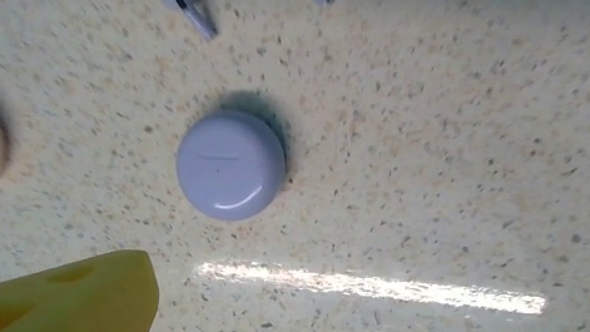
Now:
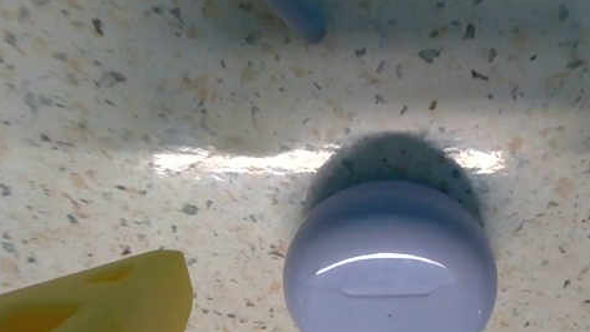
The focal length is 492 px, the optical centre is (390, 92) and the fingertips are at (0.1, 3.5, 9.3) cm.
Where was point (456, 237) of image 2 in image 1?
[256, 134]
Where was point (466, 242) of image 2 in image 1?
[263, 140]
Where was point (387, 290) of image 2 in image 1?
[219, 154]
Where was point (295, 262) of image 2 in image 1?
[182, 143]
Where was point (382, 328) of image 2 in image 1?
[216, 180]
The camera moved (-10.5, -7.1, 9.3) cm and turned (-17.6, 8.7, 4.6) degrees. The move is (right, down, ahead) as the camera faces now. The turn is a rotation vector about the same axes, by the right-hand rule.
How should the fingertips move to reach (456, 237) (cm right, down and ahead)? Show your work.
Same point in image 1: (256, 134)
Lens distortion: small
Corrected for the turn = (256, 134) rotated by (17.6, -8.7, -4.6) degrees = (166, -6)
Shift in x = 166 − 456 = -290 px
Pixels from centre = 166 − 390 = -224 px
Depth = (focal length × move right − pixels from centre × move ahead) / shift = (492 × (-10.5) − (-224) × 9.3) / (-290) = (-5166 − (-2083.2)) / (-290) = -3082.8 / (-290) = 10.6 cm
Right of the camera = (x − centre x) × depth / focal length = (456 − 390) × 10.6 / 492 = 1.4 cm
Down from the camera = (y − centre y) × depth / focal length = (237 − 92) × 10.6 / 492 = 3.1 cm
Offset = (right, down, depth) − fingertips = (1.4, 3.1, 10.6) − (0.1, 3.5, 9.3) = (1.3, -0.4, 1.3) cm
Between the fingers? maybe
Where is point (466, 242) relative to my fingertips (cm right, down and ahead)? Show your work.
Same point in image 1: (263, 140)
Lens distortion: small
Corrected for the turn = (263, 140) rotated by (17.6, -8.7, -4.6) degrees = (175, 0)
Shift in x = 175 − 466 = -291 px
Pixels from centre = 175 − 390 = -215 px
Depth = (focal length × move right − pixels from centre × move ahead) / shift = (492 × (-10.5) − (-215) × 9.3) / (-291) = (-5166 − (-1999.5)) / (-291) = -3166.5 / (-291) = 10.9 cm
Right of the camera = (x − centre x) × depth / focal length = (466 − 390) × 10.9 / 492 = 1.7 cm
Down from the camera = (y − centre y) × depth / focal length = (242 − 92) × 10.9 / 492 = 3.3 cm
Offset = (right, down, depth) − fingertips = (1.7, 3.3, 10.9) − (0.1, 3.5, 9.3) = (1.6, -0.2, 1.6) cm
Between the fingers? no
